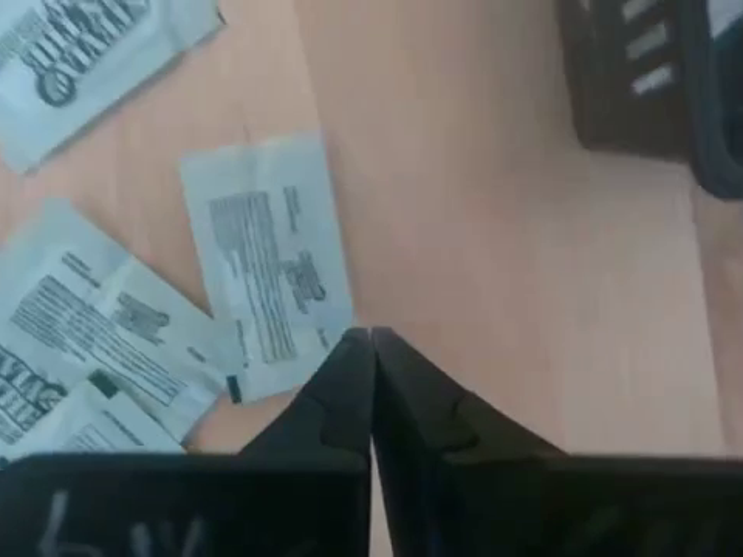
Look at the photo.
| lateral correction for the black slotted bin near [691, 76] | Right |
